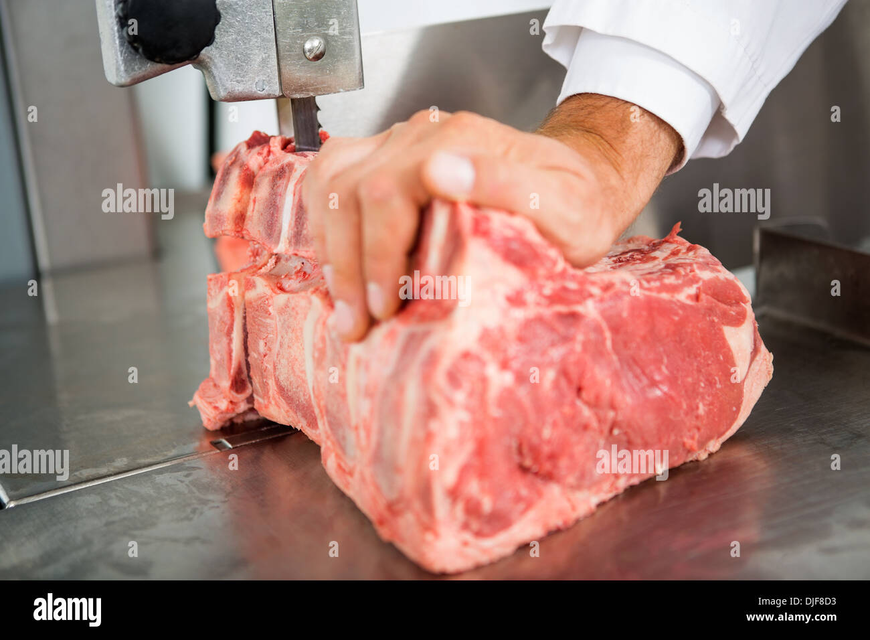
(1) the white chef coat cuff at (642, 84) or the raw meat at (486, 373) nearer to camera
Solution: Pretty sure it's the raw meat.
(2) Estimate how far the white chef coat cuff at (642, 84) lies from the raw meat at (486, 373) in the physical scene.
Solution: 0.245m or so.
